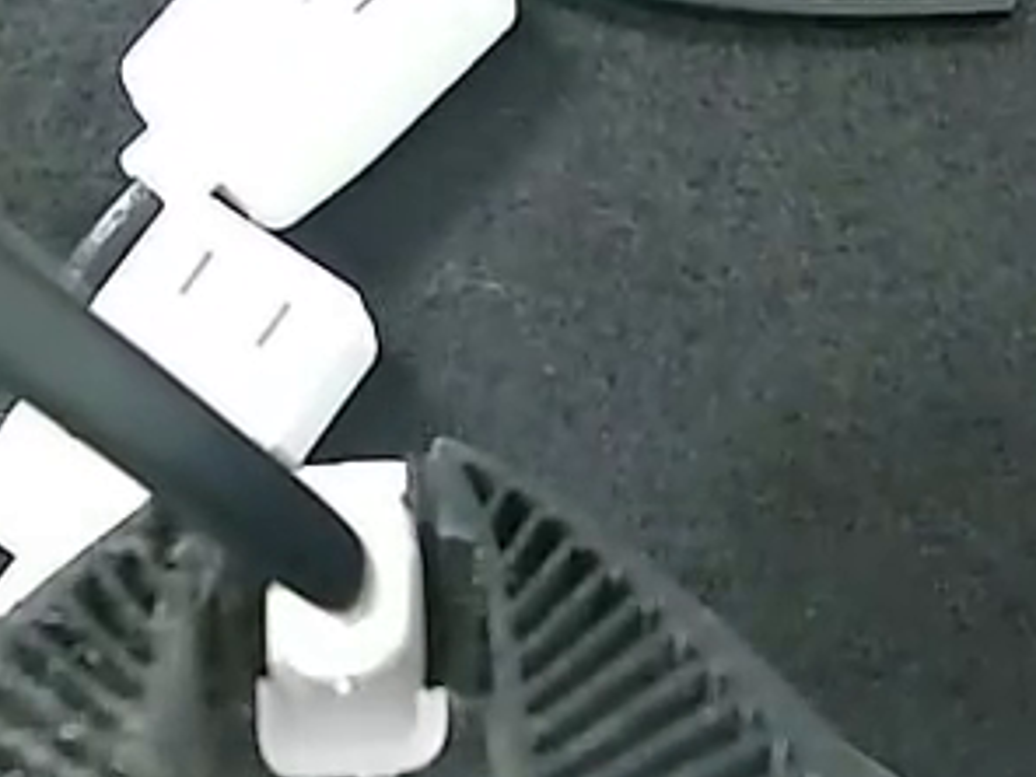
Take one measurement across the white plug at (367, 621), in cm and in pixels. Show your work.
True span ≈ 1.2 cm
Opposite edges: (264, 621), (425, 621)
Apparent span = 425 − 264 = 161 px
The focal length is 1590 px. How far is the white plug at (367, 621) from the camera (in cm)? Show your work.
Distance = focal length × true span ÷ apparent span = 1590 × 1.2 ÷ 161 = 11.9 cm
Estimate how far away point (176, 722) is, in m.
0.099
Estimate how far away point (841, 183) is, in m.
0.209
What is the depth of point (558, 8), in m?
0.222
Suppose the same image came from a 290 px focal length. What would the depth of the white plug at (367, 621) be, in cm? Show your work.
Distance = focal length × true span ÷ apparent span = 290 × 1.2 ÷ 161 = 2.2 cm
